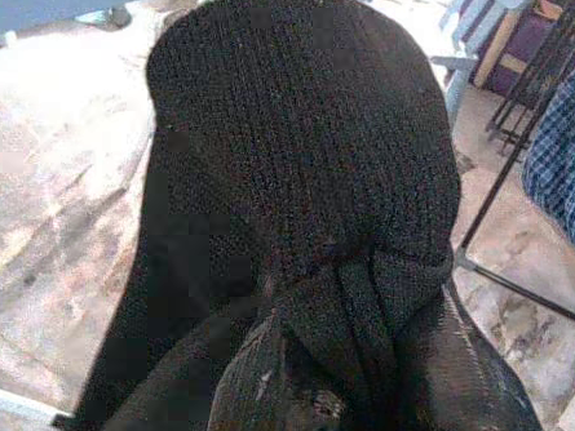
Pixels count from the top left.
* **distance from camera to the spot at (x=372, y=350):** 6.6 cm
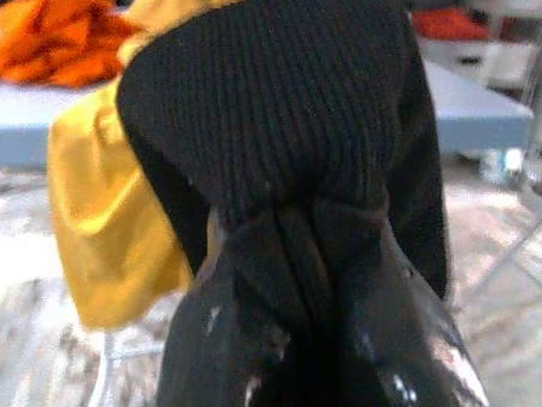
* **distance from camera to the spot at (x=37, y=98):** 47.0 cm
